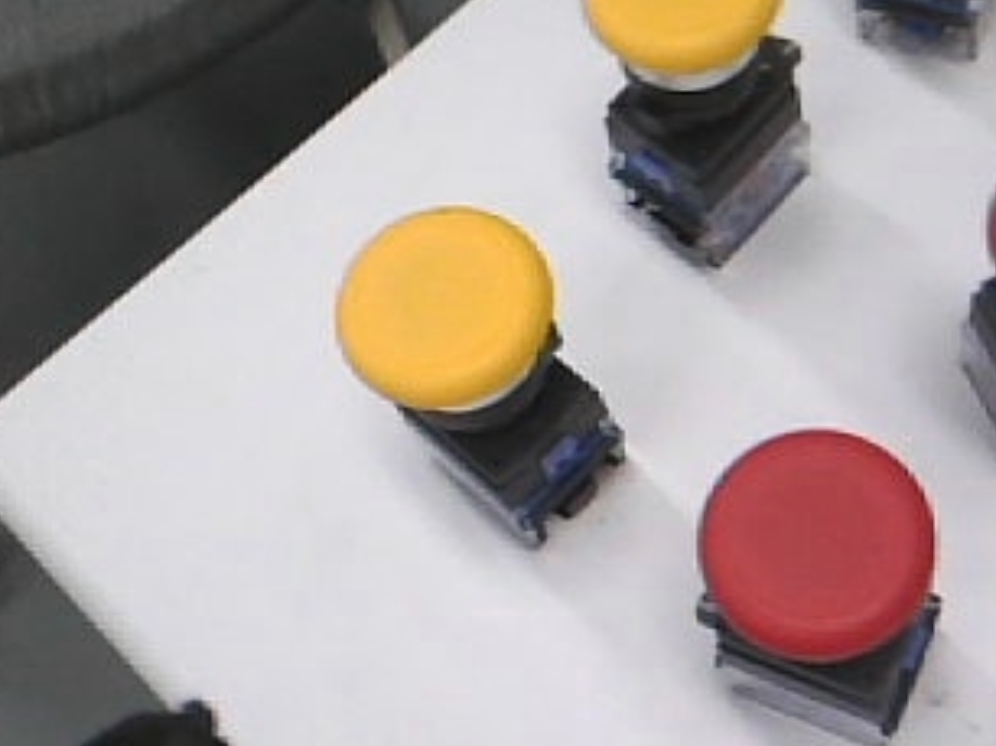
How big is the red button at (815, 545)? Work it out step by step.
Actual size ≈ 3.7 cm
Edge pixels: (701, 545), (932, 545)
Apparent size = 932 - 701 = 231 px
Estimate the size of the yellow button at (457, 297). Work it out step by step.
Actual size ≈ 3.7 cm
Edge pixels: (371, 384), (522, 232)
Apparent size = sqrt((522 - 371)^2 + (384 - 232)^2) = 214 px
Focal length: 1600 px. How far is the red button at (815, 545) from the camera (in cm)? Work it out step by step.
Depth = focal length * actual size / apparent size = 1600 * 3.7 / 231 = 25.6 cm
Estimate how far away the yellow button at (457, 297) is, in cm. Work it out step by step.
Depth = focal length * actual size / apparent size = 1600 * 3.7 / 214 = 27.7 cm
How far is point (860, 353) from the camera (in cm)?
34.6
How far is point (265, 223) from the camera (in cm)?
37.3
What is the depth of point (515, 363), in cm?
27.0
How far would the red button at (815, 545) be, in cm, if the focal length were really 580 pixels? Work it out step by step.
Depth = focal length * actual size / apparent size = 580 * 3.7 / 231 = 9.3 cm
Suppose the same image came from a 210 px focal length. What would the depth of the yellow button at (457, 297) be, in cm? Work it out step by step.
Depth = focal length * actual size / apparent size = 210 * 3.7 / 214 = 3.6 cm
